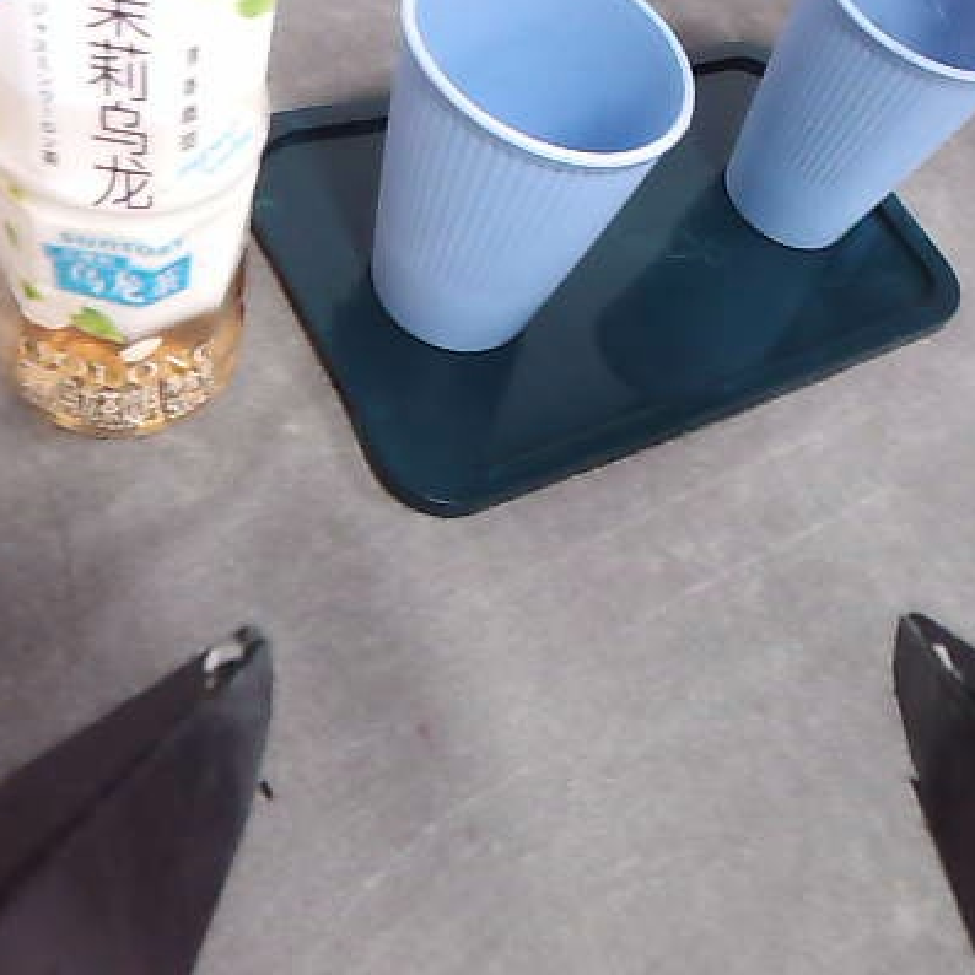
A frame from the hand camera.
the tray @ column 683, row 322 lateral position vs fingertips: Right by 3.5 cm.
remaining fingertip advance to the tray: 28.4 cm.
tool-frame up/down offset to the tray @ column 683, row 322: Down by 4.9 cm.
